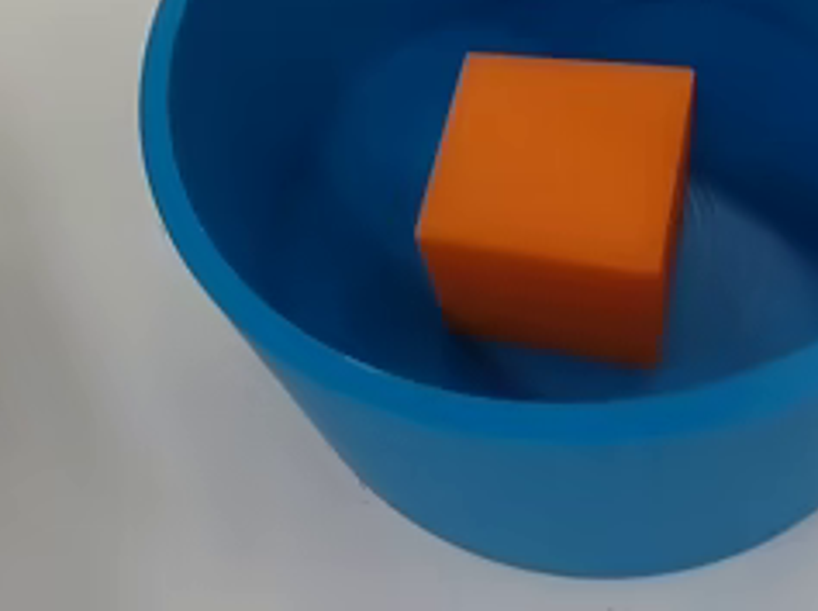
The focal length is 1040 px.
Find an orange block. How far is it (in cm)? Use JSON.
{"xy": [564, 205], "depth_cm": 23.0}
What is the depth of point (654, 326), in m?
0.239
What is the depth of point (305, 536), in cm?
26.8
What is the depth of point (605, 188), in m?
0.229
